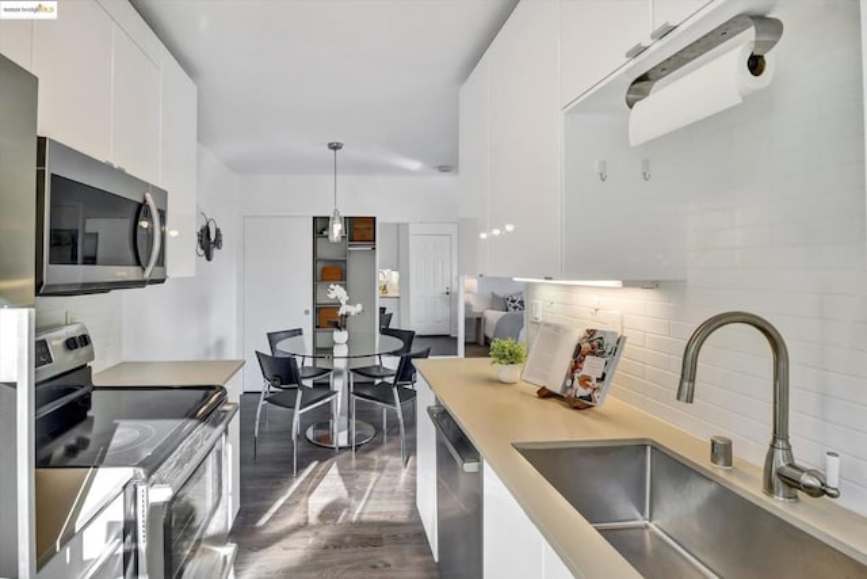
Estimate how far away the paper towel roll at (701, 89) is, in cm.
93.7
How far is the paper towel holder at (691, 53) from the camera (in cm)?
96.2
